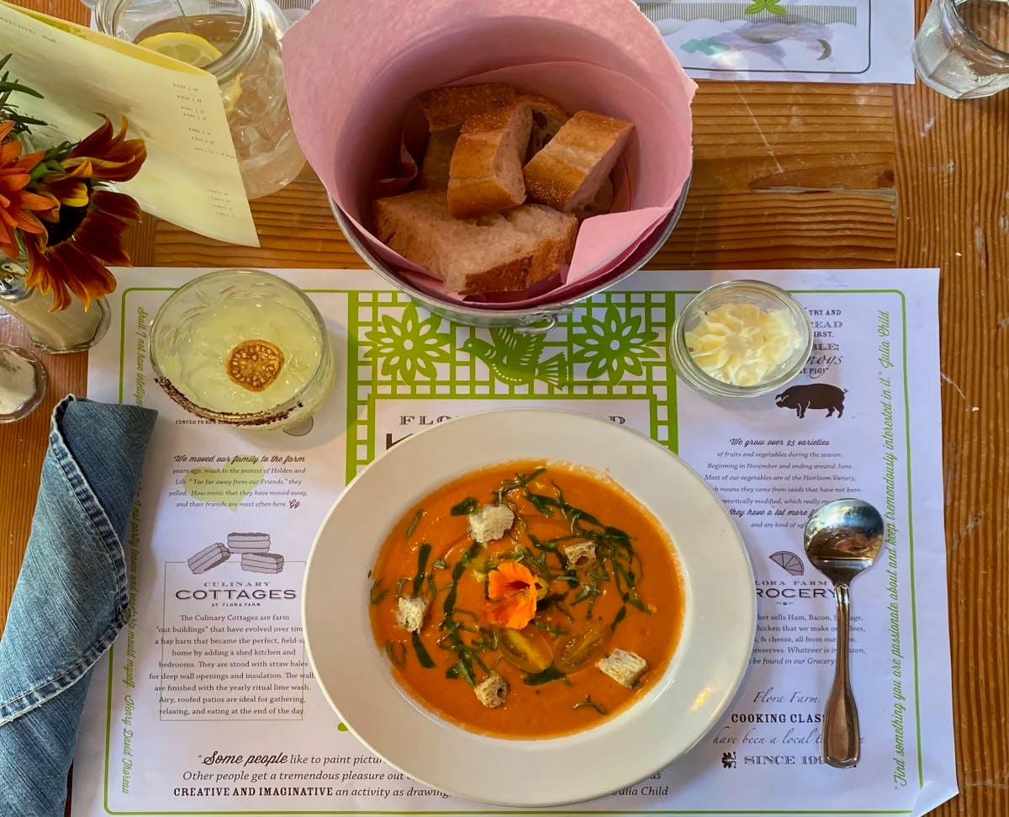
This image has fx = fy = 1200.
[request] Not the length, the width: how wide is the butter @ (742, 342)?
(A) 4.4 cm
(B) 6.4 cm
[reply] (B) 6.4 cm
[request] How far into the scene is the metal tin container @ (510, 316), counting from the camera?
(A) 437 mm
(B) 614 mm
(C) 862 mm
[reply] (B) 614 mm
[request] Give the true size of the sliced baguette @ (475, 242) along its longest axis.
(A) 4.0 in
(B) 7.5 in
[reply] (A) 4.0 in
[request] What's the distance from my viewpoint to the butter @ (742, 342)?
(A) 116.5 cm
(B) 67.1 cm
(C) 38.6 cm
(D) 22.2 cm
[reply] (B) 67.1 cm
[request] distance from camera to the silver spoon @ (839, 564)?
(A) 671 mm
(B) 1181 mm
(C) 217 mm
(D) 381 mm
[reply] (A) 671 mm
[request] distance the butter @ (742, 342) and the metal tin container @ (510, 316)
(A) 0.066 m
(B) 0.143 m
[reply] (B) 0.143 m
